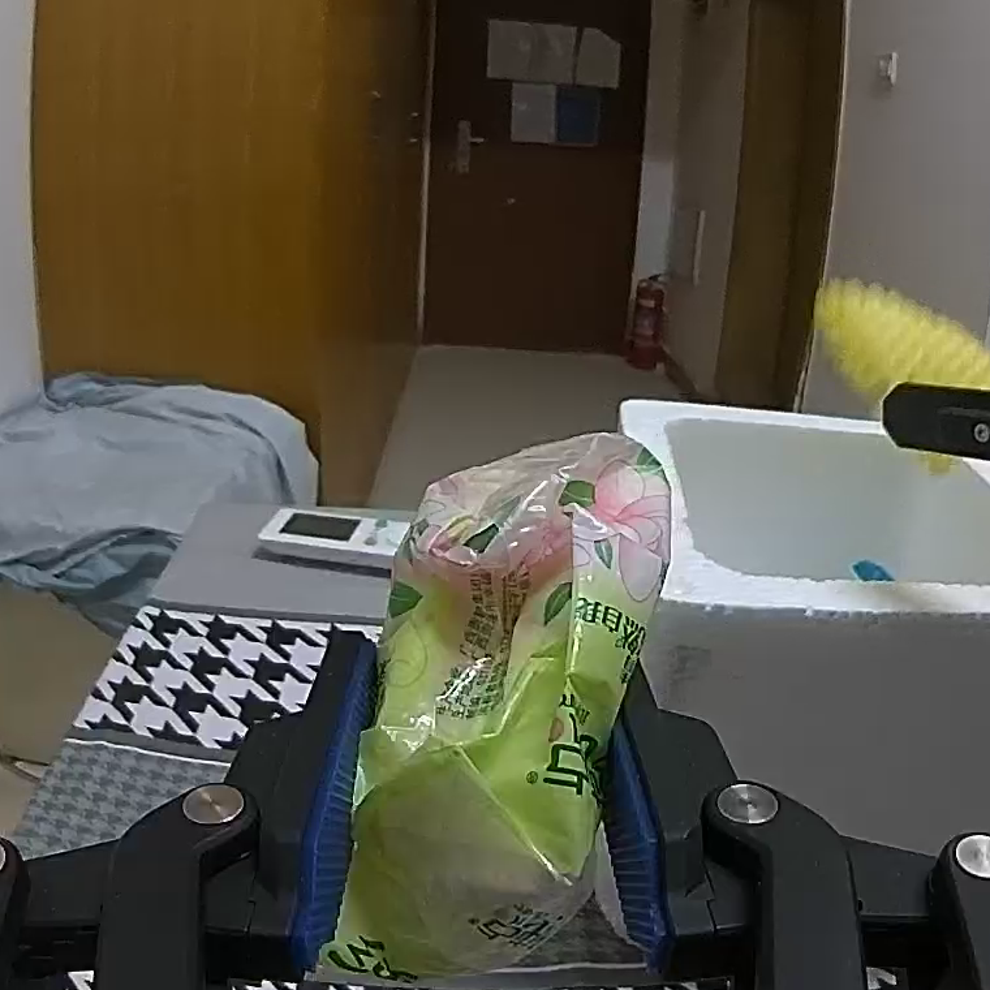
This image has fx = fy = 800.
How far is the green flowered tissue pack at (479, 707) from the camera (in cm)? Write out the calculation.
Actual size ≈ 3.0 cm
Endpoints: (377, 687), (611, 733)
Size in the image = √((611 − 377)² + (733 − 687)²) = 238 px
Distance = focal length × actual size / size in the image = 800 × 3.0 / 238 = 10.1 cm
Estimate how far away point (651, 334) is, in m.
3.792
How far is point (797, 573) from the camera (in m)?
0.358
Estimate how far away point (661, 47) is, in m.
3.488
